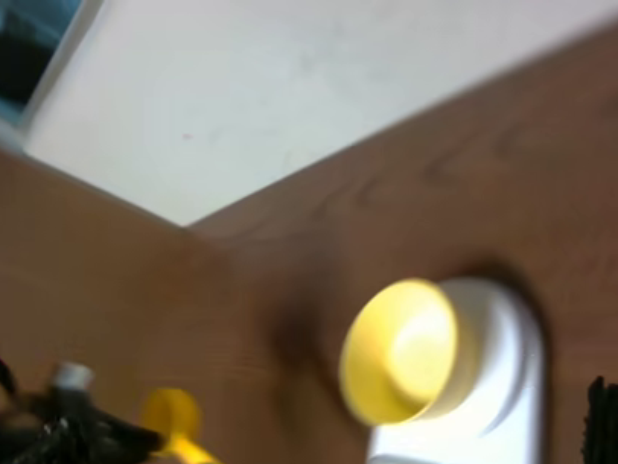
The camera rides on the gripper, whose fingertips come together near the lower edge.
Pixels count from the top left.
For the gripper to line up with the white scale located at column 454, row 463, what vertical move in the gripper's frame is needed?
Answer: 23.0 cm down in the wrist view.
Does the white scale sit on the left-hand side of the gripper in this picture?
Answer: nope
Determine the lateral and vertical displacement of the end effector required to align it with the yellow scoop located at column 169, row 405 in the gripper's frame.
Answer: It's 15.6 cm to the left and 25.8 cm down in the gripper's frame.
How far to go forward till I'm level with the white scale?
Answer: The white scale is 22.2 cm ahead.
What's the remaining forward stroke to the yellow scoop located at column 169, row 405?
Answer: The yellow scoop located at column 169, row 405: 32.3 cm.
